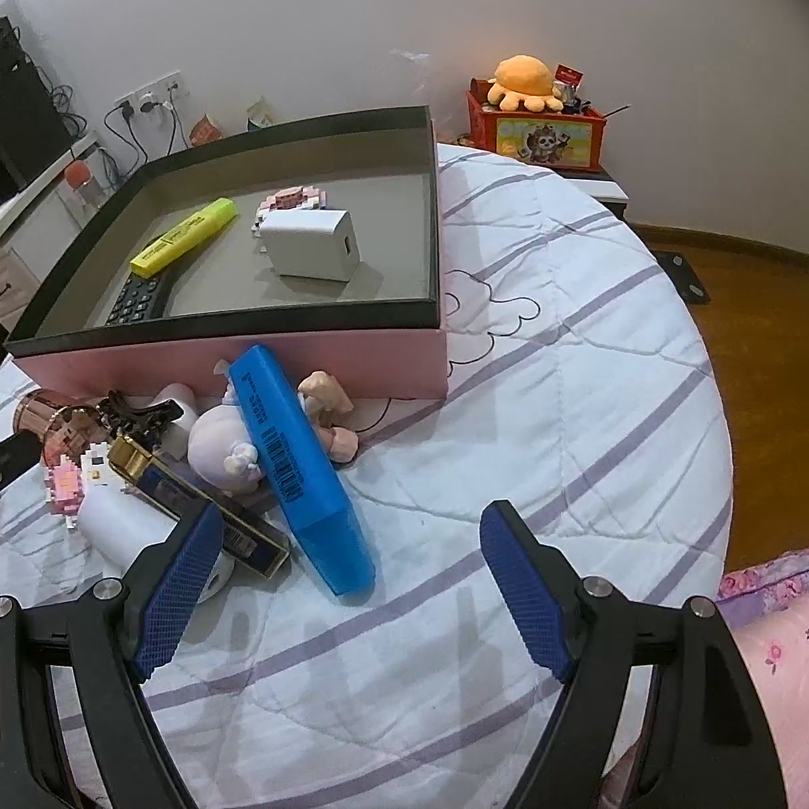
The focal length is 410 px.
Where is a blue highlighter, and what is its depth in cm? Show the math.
Position in the image: (301, 463)
Endpoints: (271, 488), (331, 461)
Apparent span = √((331 − 271)² + (488 − 461)²) = 66 px
Actual span ≈ 2.6 cm
Depth = focal length × actual span / apparent span = 410 × 2.6 / 66 = 16.2 cm
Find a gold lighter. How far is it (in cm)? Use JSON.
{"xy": [250, 539], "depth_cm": 14.7}
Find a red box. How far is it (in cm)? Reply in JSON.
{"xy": [531, 110], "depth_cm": 70.2}
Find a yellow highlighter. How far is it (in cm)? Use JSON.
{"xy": [184, 236], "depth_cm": 27.4}
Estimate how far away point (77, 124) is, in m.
0.89
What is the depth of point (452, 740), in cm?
10.7
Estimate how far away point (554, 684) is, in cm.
10.9
